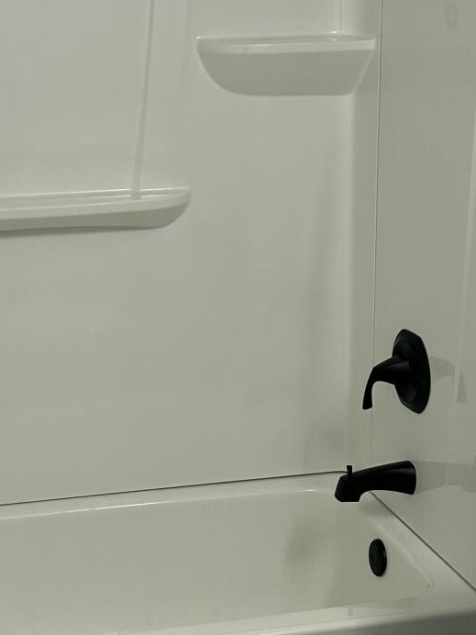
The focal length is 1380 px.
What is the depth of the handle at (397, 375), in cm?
278.0
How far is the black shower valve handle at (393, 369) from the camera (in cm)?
278.0
